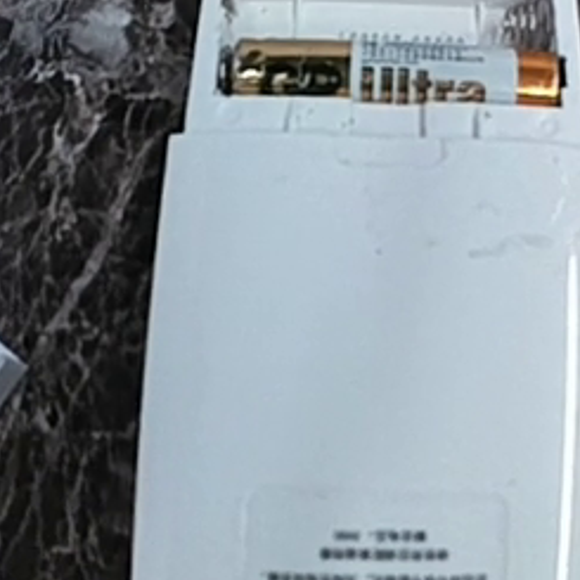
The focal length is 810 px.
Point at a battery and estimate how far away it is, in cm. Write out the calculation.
Location: (368, 69)
Endpoints: (221, 68), (562, 74)
Span in pixels = sqrt((562 - 221)^2 + (74 - 68)^2) = 341 px
Physical span: about 4.5 cm
Distance = focal length * physical span / span in pixels = 810 * 4.5 / 341 = 10.7 cm
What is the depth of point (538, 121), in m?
0.097
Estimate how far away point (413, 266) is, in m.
0.092
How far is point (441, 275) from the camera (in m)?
0.091
